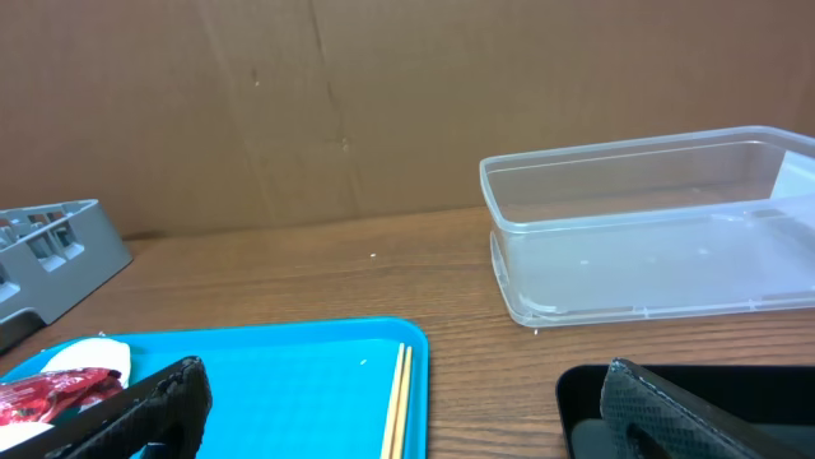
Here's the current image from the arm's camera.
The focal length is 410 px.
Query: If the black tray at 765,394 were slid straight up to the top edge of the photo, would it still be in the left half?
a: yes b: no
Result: b
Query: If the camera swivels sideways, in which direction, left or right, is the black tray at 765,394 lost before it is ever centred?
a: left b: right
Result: a
